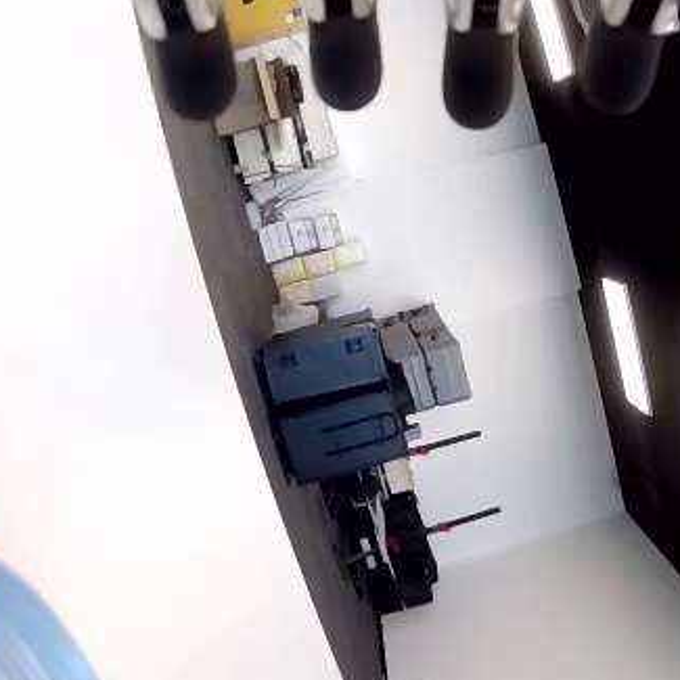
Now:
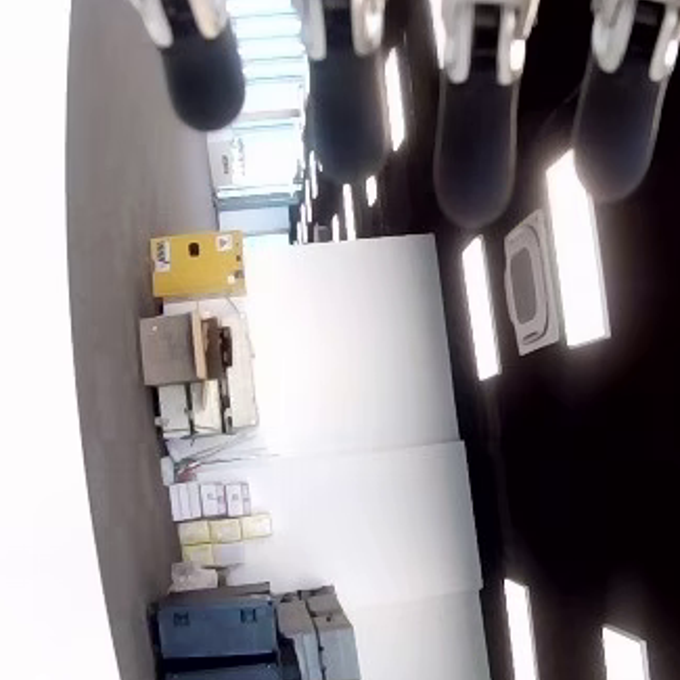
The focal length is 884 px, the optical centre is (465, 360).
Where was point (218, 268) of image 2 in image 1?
[275, 10]
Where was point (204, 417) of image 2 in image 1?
[283, 156]
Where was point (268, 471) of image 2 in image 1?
[354, 198]
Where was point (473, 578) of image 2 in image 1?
[571, 280]
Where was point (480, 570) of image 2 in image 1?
[576, 271]
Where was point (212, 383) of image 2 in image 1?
[286, 122]
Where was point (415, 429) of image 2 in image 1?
[497, 138]
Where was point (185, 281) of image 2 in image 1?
[244, 28]
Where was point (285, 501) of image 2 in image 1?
[376, 225]
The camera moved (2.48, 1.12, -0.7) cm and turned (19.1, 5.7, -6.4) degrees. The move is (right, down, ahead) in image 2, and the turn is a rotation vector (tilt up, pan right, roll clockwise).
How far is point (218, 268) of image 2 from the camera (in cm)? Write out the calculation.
Match in image 1: (275, 10)
Lens distortion: too large to triangulate
Depth by eye ≈ 758.0 cm
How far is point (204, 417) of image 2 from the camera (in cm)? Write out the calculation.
Match in image 1: (283, 156)
Lens distortion: too large to triangulate
Depth by eye ≈ 684.8 cm
